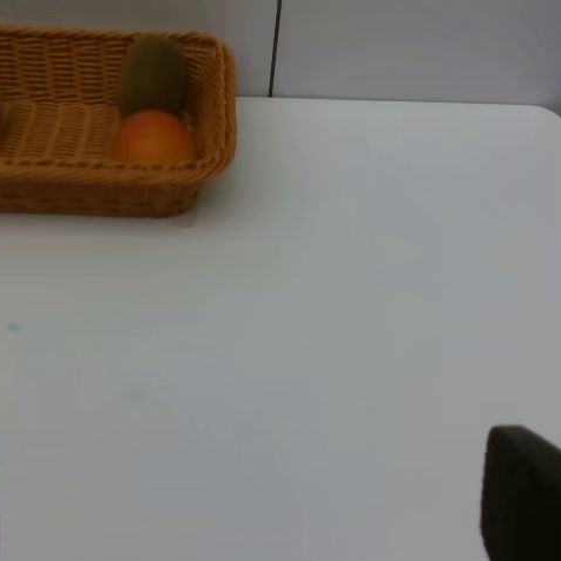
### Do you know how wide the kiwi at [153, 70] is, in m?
It's about 0.055 m across.

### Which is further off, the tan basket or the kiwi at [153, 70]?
The kiwi is further away.

